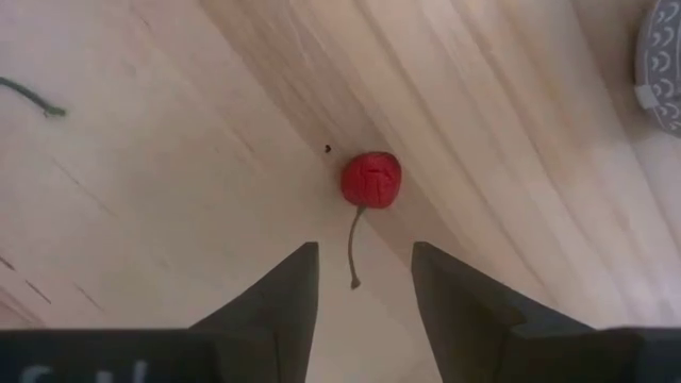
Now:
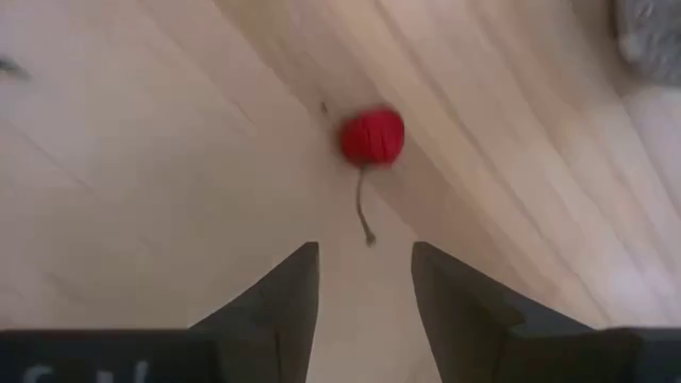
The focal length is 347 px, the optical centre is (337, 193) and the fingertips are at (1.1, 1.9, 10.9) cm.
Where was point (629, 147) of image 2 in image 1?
[633, 187]
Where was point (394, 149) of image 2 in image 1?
[388, 195]
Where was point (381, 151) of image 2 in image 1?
[376, 197]
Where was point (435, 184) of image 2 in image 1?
[429, 221]
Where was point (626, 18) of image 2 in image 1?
[644, 70]
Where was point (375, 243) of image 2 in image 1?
[359, 287]
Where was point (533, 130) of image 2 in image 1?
[533, 170]
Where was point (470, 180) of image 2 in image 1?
[464, 217]
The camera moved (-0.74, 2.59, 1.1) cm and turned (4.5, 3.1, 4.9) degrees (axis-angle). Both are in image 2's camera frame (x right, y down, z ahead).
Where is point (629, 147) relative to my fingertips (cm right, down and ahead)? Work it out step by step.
Match in image 1: (633, 187)
Lens distortion: small
With the camera's turn undone = (633, 187) rotated by (-4.5, -3.1, -4.9) degrees = (601, 191)
Parallax in y = 191 - 147 = 44 px
Pixels from centre = 191 - 193 = -2 px
Depth = (focal length * move down - pixels from centre * move ahead) / parallax = (347 * 2.59 - (-2) * 1.1) / 44 = (898.73 - (-2.2)) / 44 = 900.93 / 44 = 20.5 cm
Right of the camera: about 17.5 cm
Down from the camera: about -2.8 cm
From the fingertips = (right, down, depth) - fingertips = (17.5, -2.8, 20.5) - (1.1, 1.9, 10.9) = (16.4, -4.7, 9.6) cm
Is that point where the fingertips would close? no
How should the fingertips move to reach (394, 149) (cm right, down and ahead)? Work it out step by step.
Match in image 1: (388, 195)
Lens distortion: small
With the camera's turn undone = (388, 195) rotated by (-4.5, -3.1, -4.9) degrees = (370, 219)
Parallax in y = 219 - 149 = 70 px
Pixels from centre = 219 - 193 = 26 px
Depth = (focal length * move down - pixels from centre * move ahead) / parallax = (347 * 2.59 - 26 * 1.1) / 70 = (898.73 - 28.6) / 70 = 870.13 / 70 = 12.4 cm
Right of the camera = (x - centre x) * depth / focal length = (394 - 337) * 12.4 / 347 = 2.0 cm
Down from the camera = (y - centre y) * depth / focal length = (149 - 193) * 12.4 / 347 = -1.6 cm
From the fingertips = (right, down, depth) - fingertips = (2.0, -1.6, 12.4) - (1.1, 1.9, 10.9) = (0.9, -3.5, 1.5) cm
Is that point where the fingertips would close? no
